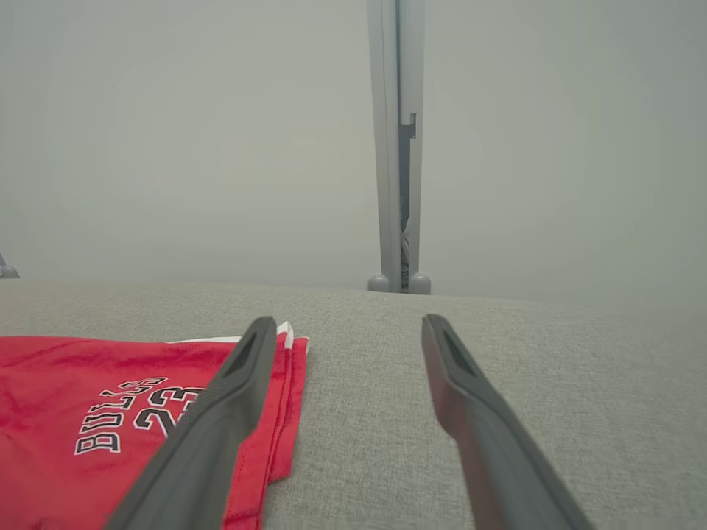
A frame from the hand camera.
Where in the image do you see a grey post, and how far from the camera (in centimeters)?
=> (389,146), 57.9 cm
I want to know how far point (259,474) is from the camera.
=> 16.5 cm
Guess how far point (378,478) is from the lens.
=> 17.1 cm
